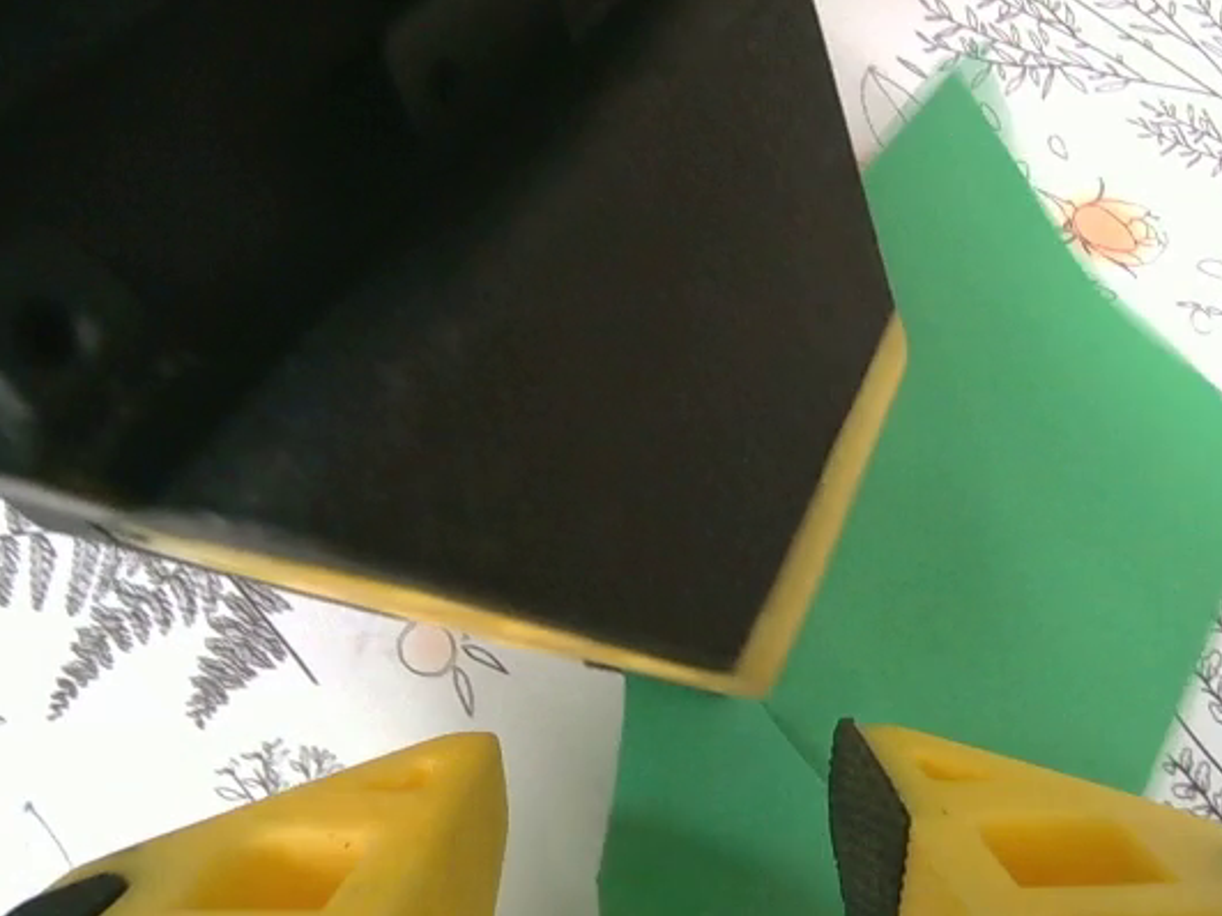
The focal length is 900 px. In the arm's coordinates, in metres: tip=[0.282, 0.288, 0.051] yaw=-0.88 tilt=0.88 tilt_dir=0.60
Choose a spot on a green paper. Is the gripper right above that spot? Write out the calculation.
Green paper: at (1064, 491)
Where the gripper would land: (676, 769)
Gap right in the image ≈ 0.072 m
Gap up in the image ≈ 0.047 m
Image right, in the arm's axes = (cos(yaw), sin(yaw)) = (cos(-0.88), sin(-0.88)) = (0.637, -0.771)
Image up, in the arm's axes = (-sin(yaw), cos(yaw)) = (0.771, 0.637)
Move = gap right · image right + gap up · image up = 0.072 · (0.637, -0.771) + 0.047 · (0.771, 0.637) = (0.082, -0.026) m
Target = tip + move = (0.282, 0.288) + (0.082, -0.026) = (0.364, 0.262) m
Distance to move = √(0.082² + (-0.026)²) = 0.086 m
Lined up (within 0.02 m)? 0.086 ≥ 0.02, so no
